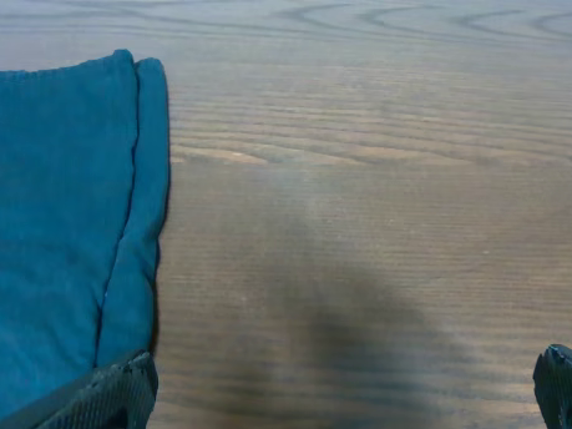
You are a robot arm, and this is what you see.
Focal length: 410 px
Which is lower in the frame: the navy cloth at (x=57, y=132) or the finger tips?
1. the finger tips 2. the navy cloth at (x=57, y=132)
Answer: 1
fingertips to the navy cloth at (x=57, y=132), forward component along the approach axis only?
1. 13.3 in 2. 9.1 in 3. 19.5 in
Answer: 2
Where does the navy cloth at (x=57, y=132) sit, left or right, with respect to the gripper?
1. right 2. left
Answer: 2
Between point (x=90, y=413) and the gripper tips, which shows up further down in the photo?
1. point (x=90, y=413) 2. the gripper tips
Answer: 1
